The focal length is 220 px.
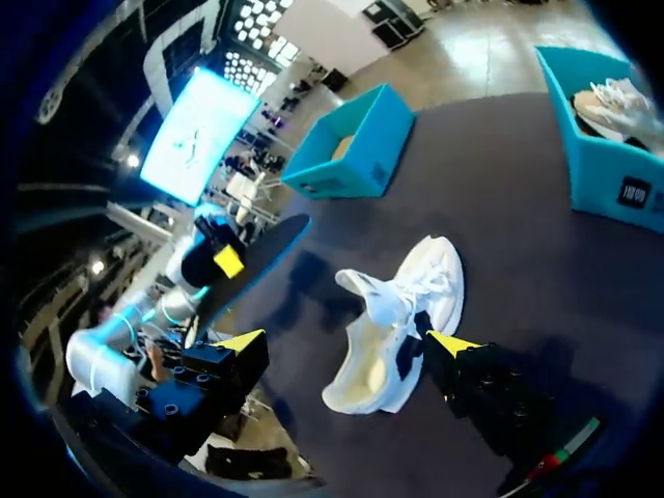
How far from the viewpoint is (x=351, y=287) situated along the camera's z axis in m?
0.250

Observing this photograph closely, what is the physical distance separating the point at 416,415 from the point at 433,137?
1.894ft

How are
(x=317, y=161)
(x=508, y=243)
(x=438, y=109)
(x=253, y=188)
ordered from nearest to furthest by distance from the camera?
(x=508, y=243) → (x=438, y=109) → (x=317, y=161) → (x=253, y=188)

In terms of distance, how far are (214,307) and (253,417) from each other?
7.975 ft

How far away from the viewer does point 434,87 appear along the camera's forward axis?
6.249ft

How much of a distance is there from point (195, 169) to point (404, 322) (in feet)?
5.834

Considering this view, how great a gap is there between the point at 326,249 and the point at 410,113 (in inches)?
18.22

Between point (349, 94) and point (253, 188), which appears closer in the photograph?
point (253, 188)

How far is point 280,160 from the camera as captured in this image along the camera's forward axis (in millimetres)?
4371

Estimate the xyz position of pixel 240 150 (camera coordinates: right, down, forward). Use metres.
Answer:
(-2.577, -2.526, 4.411)

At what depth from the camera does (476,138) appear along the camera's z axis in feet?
1.169

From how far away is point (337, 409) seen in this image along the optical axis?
0.228m

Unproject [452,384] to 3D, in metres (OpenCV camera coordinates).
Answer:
(0.043, 0.052, 0.070)

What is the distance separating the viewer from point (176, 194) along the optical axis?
131.6cm

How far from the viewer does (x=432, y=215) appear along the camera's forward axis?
381mm

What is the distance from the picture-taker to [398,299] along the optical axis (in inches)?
9.48

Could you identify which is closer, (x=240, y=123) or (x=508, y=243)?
(x=508, y=243)
